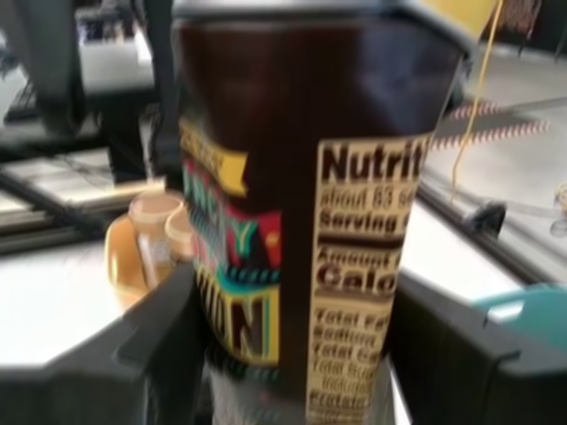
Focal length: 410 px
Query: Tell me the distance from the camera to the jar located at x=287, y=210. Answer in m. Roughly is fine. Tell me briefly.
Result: About 0.07 m.
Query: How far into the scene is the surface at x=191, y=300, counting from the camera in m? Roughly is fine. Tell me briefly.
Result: Somewhere near 0.08 m.
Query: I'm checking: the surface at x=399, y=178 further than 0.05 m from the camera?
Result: Yes.
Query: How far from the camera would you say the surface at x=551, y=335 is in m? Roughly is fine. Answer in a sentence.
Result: It's 0.40 m away.
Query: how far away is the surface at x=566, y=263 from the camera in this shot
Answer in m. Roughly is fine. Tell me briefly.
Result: 1.97 m.
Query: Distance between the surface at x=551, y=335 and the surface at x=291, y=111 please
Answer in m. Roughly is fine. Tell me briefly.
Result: ~0.43 m
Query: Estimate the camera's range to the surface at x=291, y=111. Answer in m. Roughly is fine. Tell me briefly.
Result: 0.06 m from the camera.
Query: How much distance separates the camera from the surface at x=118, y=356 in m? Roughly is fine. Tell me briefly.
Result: Depth: 0.06 m.
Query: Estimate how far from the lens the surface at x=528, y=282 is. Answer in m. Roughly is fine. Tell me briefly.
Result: Estimated at 0.51 m.
